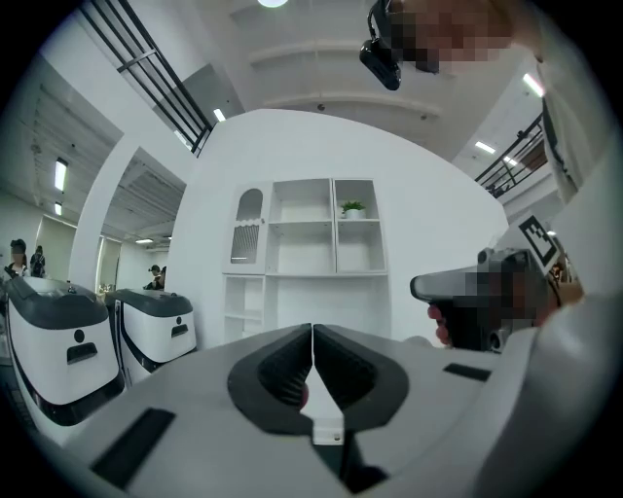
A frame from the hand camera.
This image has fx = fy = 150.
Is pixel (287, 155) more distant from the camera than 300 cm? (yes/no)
no
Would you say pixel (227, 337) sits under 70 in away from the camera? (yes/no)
yes
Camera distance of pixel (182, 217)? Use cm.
135.7 cm
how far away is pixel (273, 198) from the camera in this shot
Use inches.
38.6 in
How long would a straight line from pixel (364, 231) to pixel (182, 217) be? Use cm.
189.7 cm
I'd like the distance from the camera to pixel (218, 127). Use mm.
1784 mm
